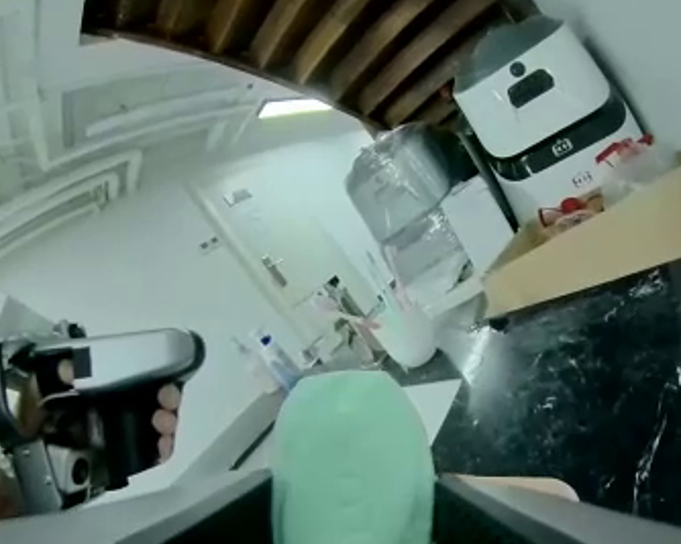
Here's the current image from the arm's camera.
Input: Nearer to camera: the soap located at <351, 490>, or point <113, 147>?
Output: The soap located at <351, 490> is closest.
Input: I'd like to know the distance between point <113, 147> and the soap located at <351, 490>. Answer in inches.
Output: Looks like 105.0 inches.
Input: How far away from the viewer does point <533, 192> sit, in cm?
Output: Close to 102.0 centimeters.
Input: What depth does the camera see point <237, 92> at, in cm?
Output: That's 247.4 centimeters.
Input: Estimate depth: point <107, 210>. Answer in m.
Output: About 2.181 meters.
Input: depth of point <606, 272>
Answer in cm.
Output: 46.4 centimeters from the camera.
